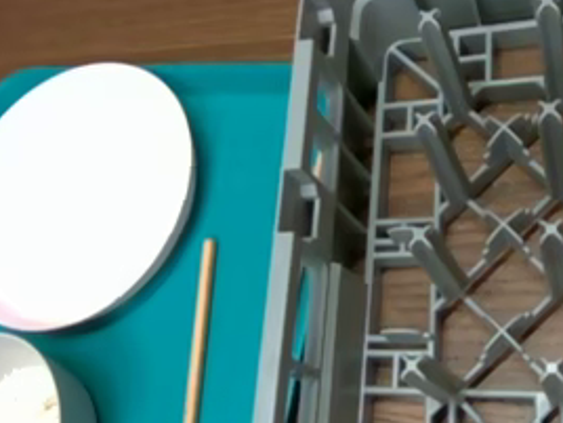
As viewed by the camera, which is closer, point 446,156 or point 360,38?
point 446,156

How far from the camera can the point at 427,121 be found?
290 millimetres

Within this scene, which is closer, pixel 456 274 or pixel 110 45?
pixel 456 274

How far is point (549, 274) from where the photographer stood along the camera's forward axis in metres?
0.282

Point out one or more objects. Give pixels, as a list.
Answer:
- teal tray (251, 318)

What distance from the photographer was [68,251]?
0.471 m

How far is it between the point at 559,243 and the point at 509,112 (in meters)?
0.138

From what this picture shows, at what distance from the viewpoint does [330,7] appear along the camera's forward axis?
1.140 feet

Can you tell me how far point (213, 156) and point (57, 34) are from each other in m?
0.201

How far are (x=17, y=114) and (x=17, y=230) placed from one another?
0.087 metres

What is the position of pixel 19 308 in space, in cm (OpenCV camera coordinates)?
(-16.4, 6.3, 46.0)

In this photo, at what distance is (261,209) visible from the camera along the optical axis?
423 mm

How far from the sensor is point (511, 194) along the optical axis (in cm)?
35.7

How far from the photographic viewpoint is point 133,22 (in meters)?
0.542

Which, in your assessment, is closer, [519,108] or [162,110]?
[519,108]

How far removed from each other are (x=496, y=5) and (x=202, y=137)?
7.99 inches

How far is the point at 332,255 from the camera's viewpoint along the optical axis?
0.331 metres

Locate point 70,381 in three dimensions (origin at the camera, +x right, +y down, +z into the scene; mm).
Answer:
(-117, 97, 399)
